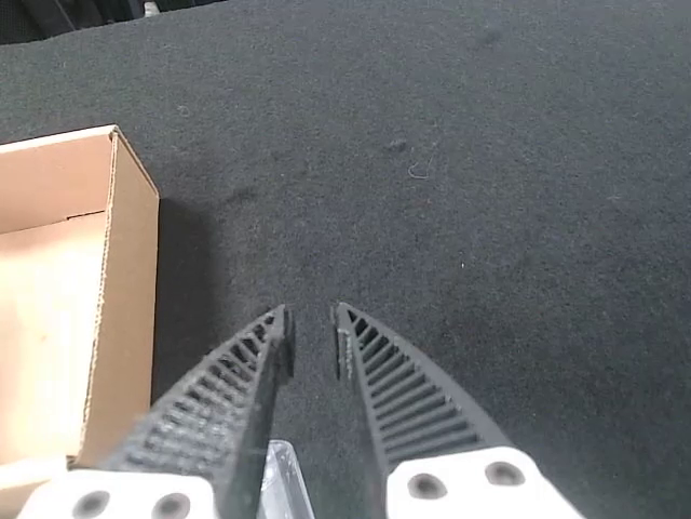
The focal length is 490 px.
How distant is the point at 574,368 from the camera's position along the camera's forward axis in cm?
19.5

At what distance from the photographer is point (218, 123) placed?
291mm

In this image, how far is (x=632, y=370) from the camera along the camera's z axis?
0.632ft

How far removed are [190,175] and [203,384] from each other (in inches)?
7.59

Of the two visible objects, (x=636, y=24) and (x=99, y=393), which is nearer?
(x=99, y=393)

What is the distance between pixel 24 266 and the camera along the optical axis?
0.25m

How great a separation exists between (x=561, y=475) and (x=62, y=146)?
24.5 cm

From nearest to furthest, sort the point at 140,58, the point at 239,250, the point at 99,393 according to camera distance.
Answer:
the point at 99,393, the point at 239,250, the point at 140,58

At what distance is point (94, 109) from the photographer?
31.0 cm

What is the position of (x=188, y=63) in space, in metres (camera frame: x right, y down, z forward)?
(-0.099, -0.126, 0.325)

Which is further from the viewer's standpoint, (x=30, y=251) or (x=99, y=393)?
(x=30, y=251)

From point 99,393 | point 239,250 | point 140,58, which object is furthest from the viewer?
point 140,58

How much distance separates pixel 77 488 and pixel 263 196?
0.644 feet

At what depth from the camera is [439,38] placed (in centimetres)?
31.1

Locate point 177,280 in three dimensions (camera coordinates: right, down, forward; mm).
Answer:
(-78, 12, 237)

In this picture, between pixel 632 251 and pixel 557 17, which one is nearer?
pixel 632 251

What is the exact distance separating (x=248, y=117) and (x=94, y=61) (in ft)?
0.44

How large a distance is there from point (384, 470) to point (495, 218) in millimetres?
176

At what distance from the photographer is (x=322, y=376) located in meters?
0.20

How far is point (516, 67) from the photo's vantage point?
0.29 metres

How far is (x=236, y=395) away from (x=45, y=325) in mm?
178

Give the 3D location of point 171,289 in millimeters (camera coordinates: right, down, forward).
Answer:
(-80, 16, 235)

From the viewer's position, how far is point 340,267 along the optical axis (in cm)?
23.1
